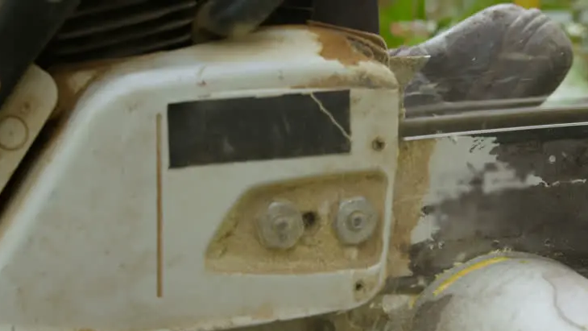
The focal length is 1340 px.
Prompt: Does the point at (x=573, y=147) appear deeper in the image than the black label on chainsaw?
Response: Yes

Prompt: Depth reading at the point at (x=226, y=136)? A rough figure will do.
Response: 56cm

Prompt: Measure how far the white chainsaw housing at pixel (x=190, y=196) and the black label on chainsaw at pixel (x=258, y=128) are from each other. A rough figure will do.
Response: 4cm

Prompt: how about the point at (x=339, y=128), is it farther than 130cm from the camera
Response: No

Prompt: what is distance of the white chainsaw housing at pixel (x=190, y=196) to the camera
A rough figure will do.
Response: 56cm

